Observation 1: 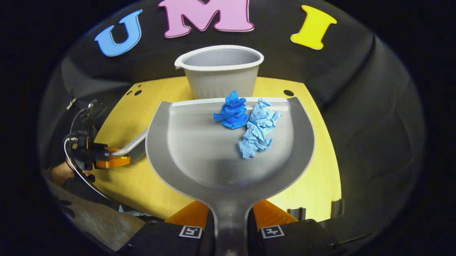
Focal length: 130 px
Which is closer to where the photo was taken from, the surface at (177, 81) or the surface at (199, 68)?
surface at (199, 68)

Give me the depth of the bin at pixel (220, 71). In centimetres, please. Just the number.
24.9

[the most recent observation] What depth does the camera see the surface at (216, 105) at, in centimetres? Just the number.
18.8

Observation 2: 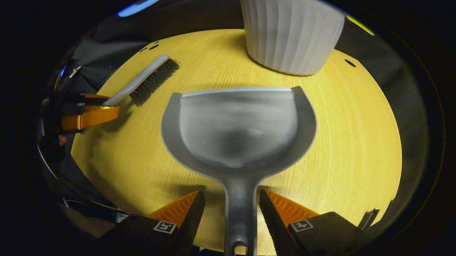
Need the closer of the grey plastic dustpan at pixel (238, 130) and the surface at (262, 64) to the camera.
grey plastic dustpan at pixel (238, 130)

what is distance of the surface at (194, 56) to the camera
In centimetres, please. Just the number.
29.4

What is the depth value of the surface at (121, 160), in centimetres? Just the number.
18.7

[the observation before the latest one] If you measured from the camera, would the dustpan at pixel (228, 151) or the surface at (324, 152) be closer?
dustpan at pixel (228, 151)

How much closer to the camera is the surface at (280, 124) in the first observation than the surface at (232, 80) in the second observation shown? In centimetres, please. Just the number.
6.1

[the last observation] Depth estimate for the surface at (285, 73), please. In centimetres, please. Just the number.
22.8

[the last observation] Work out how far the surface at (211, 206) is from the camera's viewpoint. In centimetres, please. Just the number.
14.3

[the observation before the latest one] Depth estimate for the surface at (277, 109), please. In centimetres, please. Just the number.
18.2

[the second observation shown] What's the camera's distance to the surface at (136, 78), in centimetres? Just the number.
20.1

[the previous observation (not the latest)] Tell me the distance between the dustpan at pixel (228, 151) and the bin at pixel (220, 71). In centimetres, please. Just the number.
18.7

